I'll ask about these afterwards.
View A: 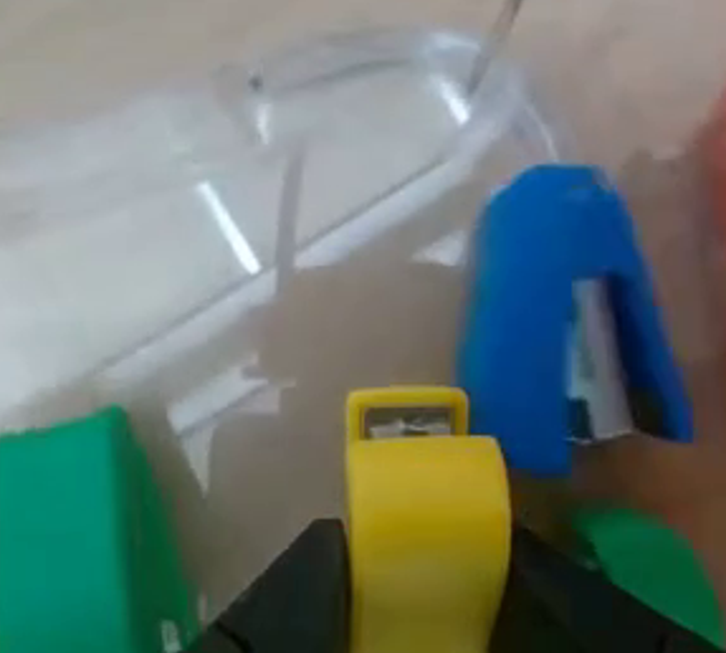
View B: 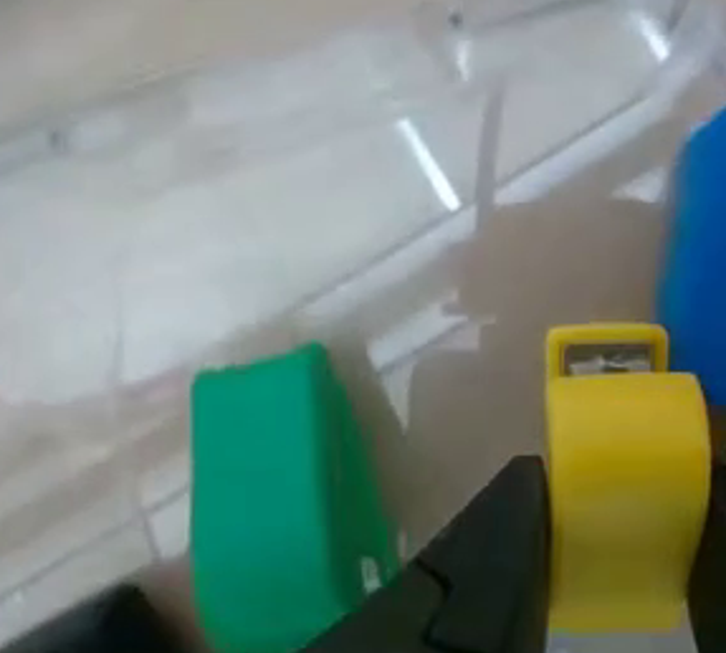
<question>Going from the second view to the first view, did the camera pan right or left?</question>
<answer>Right.</answer>
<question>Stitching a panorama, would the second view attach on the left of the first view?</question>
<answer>Yes.</answer>
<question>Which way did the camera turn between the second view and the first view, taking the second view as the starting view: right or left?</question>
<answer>Right.</answer>
